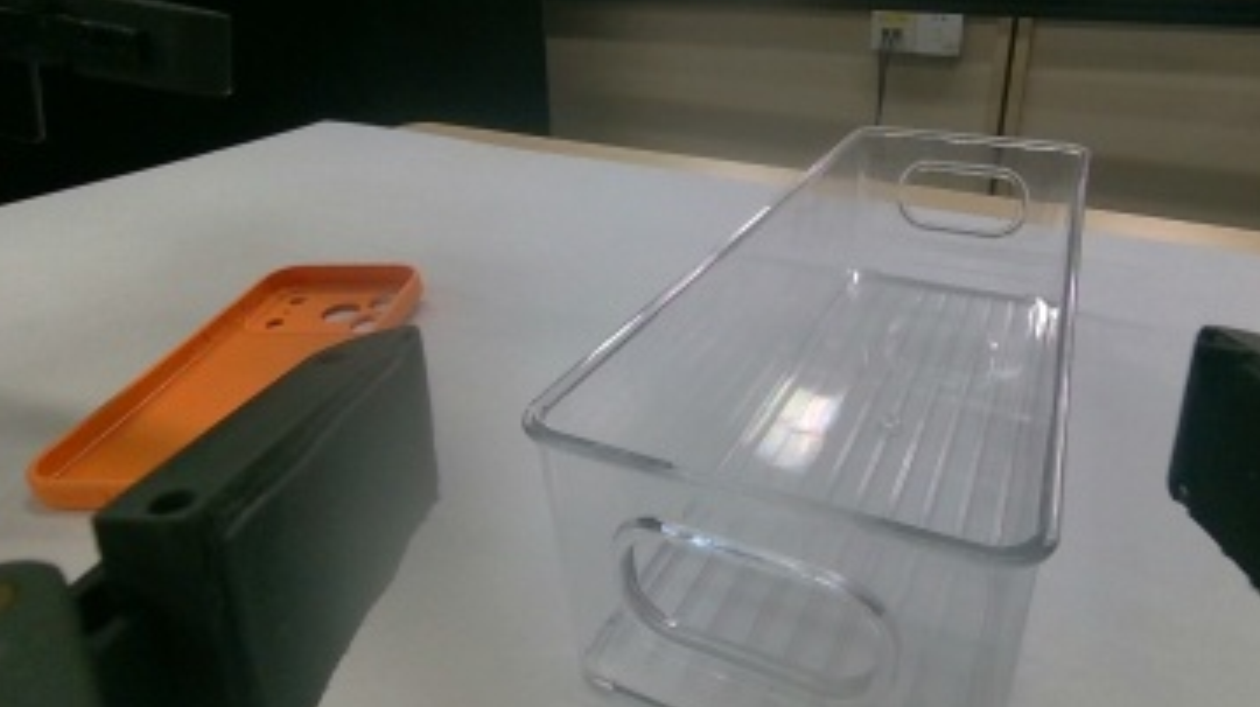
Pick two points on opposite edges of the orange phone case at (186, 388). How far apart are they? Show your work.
Physical span ≈ 15.4 cm
Edge pixels: (33, 482), (389, 266)
Span in the image = √((389 − 33)² + (482 − 266)²) = 416 px
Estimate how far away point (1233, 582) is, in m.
0.20
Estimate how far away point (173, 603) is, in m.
0.05
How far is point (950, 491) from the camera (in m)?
0.24
